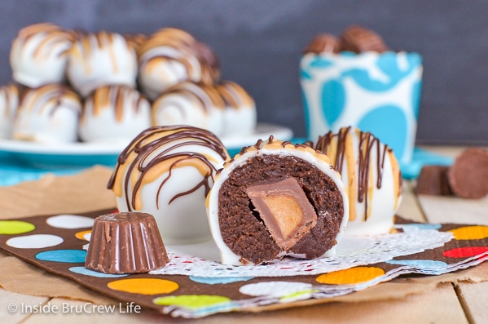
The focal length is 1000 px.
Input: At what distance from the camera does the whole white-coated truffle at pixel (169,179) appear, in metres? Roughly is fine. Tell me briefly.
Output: Maybe 0.37 m.
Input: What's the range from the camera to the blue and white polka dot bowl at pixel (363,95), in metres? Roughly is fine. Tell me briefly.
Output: 0.55 m from the camera.
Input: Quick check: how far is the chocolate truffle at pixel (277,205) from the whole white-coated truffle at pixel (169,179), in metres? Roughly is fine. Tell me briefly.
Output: I get 0.05 m.
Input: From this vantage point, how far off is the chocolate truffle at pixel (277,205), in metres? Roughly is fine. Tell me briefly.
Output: 0.34 m, roughly.
